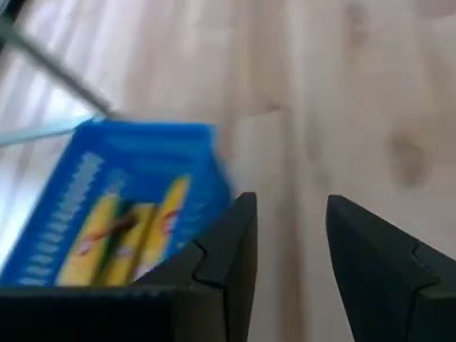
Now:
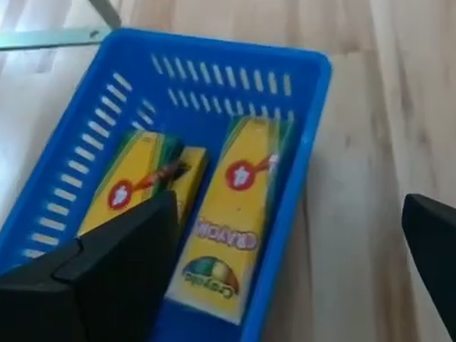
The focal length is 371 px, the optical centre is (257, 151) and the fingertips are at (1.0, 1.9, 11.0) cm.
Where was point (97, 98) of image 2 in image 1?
[69, 175]
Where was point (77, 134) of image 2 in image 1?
[53, 202]
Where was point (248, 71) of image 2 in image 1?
[169, 142]
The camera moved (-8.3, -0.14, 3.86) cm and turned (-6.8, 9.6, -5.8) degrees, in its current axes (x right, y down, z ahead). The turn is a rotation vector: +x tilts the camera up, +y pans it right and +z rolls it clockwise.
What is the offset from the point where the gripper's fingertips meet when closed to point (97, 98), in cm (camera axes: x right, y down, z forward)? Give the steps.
Same point in image 1: (69, 175)
Lens distortion: small
Without the rotation = (69, 175) rotated by (6.8, -9.6, 5.8) degrees = (-17, 106)
Shift in x = -17 - 97 = -114 px
Pixels from centre = -17 - 257 = -274 px
Depth = (focal length × move right - pixels from centre × move ahead) / shift = (371 × (-8.3) - (-274) × 3.86) / (-114) = (-3079.3 - (-1057.64)) / (-114) = -2021.66 / (-114) = 17.7 cm
Right of the camera = (x - centre x) × depth / focal length = (97 - 257) × 17.7 / 371 = -7.6 cm
Down from the camera = (y - centre y) × depth / focal length = (98 - 151) × 17.7 / 371 = -2.5 cm
Offset = (right, down, depth) - fingertips = (-7.6, -2.5, 17.7) - (1.0, 1.9, 11.0) = (-8.6, -4.4, 6.7) cm
Between the fingers? no
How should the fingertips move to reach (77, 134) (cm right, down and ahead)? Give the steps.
Same point in image 1: (53, 202)
Lens distortion: small
Without the rotation = (53, 202) rotated by (6.8, -9.6, 5.8) degrees = (-38, 134)
Shift in x = -38 - 77 = -115 px
Pixels from centre = -38 - 257 = -295 px
Depth = (focal length × move right - pixels from centre × move ahead) / shift = (371 × (-8.3) - (-295) × 3.86) / (-115) = (-3079.3 - (-1138.7)) / (-115) = -1940.6 / (-115) = 16.9 cm
Right of the camera = (x - centre x) × depth / focal length = (77 - 257) × 16.9 / 371 = -8.2 cm
Down from the camera = (y - centre y) × depth / focal length = (134 - 151) × 16.9 / 371 = -0.8 cm
Offset = (right, down, depth) - fingertips = (-8.2, -0.8, 16.9) - (1.0, 1.9, 11.0) = (-9.2, -2.7, 5.9) cm
Between the fingers? no
